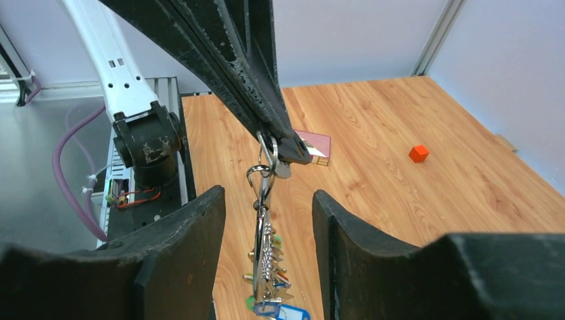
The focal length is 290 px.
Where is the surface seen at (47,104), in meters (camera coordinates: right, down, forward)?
(-0.481, -0.112, 0.587)

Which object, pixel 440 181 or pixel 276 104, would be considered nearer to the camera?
pixel 276 104

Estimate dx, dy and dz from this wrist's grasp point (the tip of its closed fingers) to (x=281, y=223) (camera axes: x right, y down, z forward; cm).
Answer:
(0.9, 8.7, 31.3)

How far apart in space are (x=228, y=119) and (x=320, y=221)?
53.4 cm

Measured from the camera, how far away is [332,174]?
0.546 metres

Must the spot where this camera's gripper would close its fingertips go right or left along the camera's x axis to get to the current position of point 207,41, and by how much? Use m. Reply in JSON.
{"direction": "left", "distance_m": 0.020}

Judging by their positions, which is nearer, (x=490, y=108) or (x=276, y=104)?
(x=276, y=104)

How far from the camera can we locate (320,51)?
2.453ft

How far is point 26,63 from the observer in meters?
0.575

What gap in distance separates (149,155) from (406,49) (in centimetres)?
76.2

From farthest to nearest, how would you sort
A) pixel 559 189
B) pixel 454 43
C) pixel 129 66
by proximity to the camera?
pixel 454 43 → pixel 559 189 → pixel 129 66

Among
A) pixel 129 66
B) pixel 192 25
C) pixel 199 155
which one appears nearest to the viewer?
pixel 192 25

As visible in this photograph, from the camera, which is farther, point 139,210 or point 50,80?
point 50,80

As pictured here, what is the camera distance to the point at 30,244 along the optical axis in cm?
39.7

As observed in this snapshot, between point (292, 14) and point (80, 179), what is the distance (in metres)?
0.548

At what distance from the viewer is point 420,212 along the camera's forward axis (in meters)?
0.510

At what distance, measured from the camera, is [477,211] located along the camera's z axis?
1.729ft

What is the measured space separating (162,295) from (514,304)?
6.7 centimetres

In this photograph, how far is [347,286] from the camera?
0.070 meters

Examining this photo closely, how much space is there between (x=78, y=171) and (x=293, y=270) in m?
0.397

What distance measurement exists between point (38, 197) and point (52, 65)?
12.33 inches

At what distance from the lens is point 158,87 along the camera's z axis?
66.4 centimetres

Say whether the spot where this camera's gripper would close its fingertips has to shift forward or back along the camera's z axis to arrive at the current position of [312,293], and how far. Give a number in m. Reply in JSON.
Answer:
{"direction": "forward", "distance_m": 0.245}

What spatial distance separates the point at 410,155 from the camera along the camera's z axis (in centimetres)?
59.9

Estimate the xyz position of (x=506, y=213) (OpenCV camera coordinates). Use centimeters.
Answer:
(42.4, 10.3, 53.0)

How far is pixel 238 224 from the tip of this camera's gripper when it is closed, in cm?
32.1

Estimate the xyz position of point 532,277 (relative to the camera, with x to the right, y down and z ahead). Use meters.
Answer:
(0.027, 0.013, 0.031)
